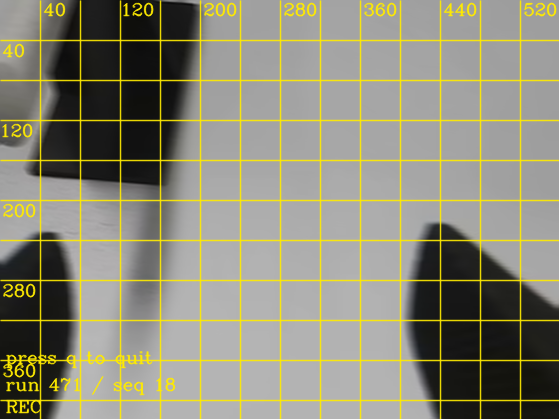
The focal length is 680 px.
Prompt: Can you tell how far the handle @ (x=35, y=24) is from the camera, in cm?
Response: 25.9 cm

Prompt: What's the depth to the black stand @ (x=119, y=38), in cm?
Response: 37.3 cm

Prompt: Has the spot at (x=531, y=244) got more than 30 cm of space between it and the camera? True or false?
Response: true

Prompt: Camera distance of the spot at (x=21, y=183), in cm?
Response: 39.2 cm

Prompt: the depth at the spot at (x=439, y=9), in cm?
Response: 49.3 cm

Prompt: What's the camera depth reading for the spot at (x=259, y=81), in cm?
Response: 44.5 cm

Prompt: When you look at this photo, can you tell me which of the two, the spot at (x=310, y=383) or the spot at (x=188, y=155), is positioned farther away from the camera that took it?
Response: the spot at (x=188, y=155)

